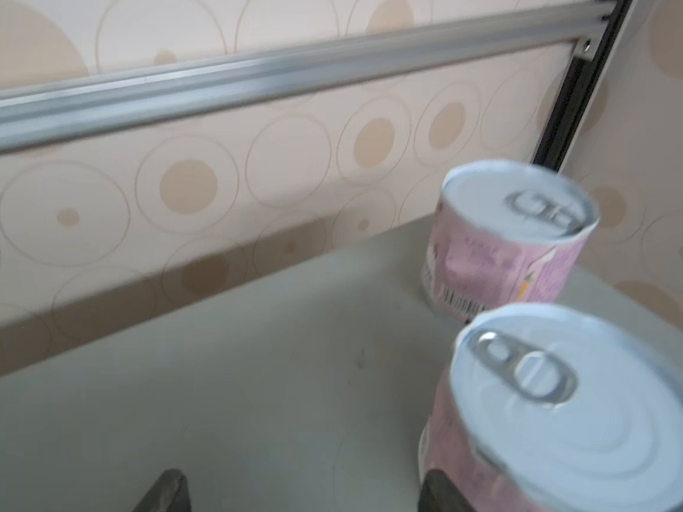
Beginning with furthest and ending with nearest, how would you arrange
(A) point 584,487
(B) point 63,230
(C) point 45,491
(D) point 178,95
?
(B) point 63,230 → (D) point 178,95 → (C) point 45,491 → (A) point 584,487

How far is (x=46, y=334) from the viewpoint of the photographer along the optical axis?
38.6 centimetres

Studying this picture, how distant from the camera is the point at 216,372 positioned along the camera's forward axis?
19.8 cm

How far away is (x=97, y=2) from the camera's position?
0.894 feet

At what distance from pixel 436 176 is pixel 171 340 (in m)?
0.463

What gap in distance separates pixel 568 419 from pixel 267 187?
0.369m

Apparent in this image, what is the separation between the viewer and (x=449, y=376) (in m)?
0.130

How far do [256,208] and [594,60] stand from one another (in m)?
0.481

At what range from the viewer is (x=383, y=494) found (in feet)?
0.533

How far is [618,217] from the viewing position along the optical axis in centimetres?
60.6

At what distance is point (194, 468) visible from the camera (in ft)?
0.532

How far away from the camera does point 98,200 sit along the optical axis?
34.6 centimetres

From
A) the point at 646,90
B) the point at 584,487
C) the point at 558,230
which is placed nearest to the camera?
the point at 584,487

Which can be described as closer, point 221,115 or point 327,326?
point 327,326

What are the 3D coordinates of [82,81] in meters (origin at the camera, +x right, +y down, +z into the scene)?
(-0.197, -0.123, 0.283)

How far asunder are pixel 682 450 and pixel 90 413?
22.3 cm

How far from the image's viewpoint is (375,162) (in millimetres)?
507

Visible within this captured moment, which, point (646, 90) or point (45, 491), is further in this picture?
point (646, 90)

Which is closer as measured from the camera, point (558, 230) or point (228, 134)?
point (558, 230)

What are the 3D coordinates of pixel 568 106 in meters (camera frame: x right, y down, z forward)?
(0.318, -0.198, 0.603)

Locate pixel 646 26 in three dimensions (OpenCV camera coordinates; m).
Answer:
(0.360, -0.256, 0.520)

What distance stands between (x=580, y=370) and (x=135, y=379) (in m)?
0.192
